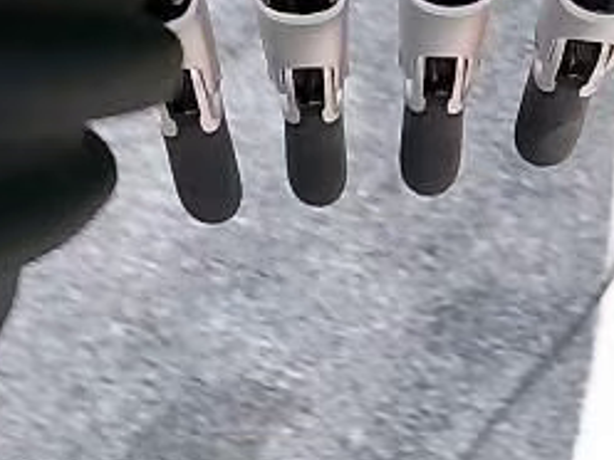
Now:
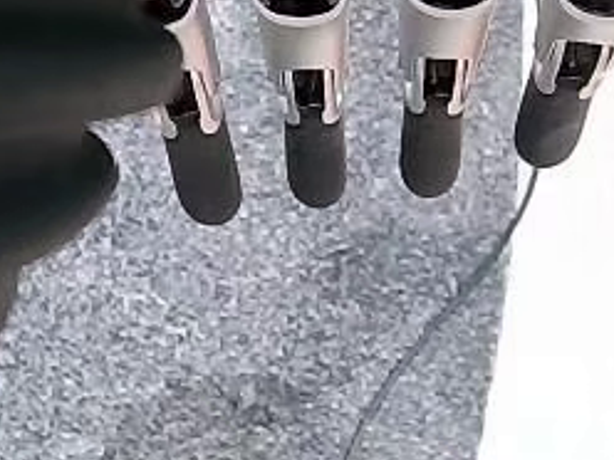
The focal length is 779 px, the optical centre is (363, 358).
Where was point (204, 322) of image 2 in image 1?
[320, 368]
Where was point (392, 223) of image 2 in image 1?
[492, 282]
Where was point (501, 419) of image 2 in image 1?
out of view
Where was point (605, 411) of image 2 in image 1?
out of view
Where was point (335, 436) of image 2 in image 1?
out of view
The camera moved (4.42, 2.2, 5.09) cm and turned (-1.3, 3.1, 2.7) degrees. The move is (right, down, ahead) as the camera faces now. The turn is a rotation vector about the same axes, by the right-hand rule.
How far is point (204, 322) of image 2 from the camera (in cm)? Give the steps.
In image 1: (320, 368)
Lens distortion: small
Without the rotation = (320, 368) rotated by (1.3, -3.1, -2.7) degrees = (278, 353)
Shift in x = 278 - 204 = 74 px
Pixels from centre = 278 - 363 = -85 px
Depth = (focal length * move right - pixels from centre * move ahead) / shift = (779 * 4.42 - (-85) * 5.09) / 74 = (3443.18 - (-432.65)) / 74 = 3875.83 / 74 = 52.4 cm
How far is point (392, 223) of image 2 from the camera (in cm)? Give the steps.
In image 1: (492, 282)
Lens distortion: small
Without the rotation = (492, 282) rotated by (1.3, -3.1, -2.7) degrees = (445, 260)
Shift in x = 445 - 392 = 53 px
Pixels from centre = 445 - 363 = 82 px
Depth = (focal length * move right - pixels from centre * move ahead) / shift = (779 * 4.42 - 82 * 5.09) / 53 = (3443.18 - 417.38) / 53 = 3025.8 / 53 = 57.1 cm
